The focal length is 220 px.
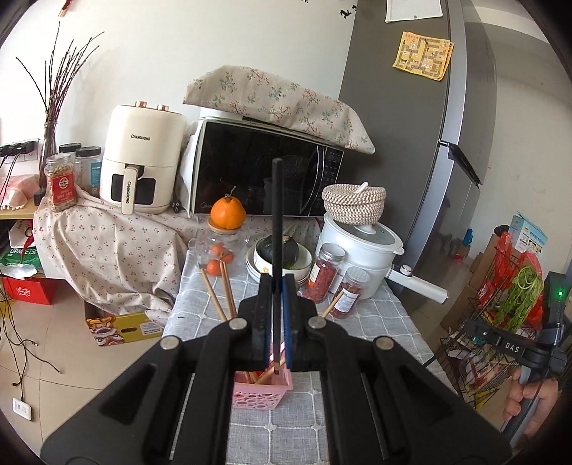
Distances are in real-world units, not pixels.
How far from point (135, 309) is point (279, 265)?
633 mm

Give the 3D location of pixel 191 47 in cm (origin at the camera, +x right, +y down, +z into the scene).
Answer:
(-31.5, -65.6, 56.9)

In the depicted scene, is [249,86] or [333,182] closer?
[249,86]

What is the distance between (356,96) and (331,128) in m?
0.405

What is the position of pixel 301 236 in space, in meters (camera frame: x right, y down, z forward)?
(0.092, 0.043, 0.787)

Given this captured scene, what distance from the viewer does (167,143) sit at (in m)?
0.500

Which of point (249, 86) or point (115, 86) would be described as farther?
point (115, 86)

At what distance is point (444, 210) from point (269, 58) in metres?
0.880

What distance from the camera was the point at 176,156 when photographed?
1.806 feet

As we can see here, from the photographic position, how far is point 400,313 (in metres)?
0.517

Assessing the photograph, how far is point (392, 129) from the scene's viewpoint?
67.6 centimetres

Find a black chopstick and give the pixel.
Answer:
(276, 229)

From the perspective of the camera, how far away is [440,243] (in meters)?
0.706

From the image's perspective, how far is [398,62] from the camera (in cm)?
57.6

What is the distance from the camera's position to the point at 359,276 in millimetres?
451

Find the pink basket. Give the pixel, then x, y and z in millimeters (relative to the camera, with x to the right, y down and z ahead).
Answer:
(263, 392), at (-16, 210, 218)

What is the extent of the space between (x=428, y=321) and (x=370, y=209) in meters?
0.971

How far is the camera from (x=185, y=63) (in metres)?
0.595

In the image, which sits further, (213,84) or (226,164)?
(226,164)
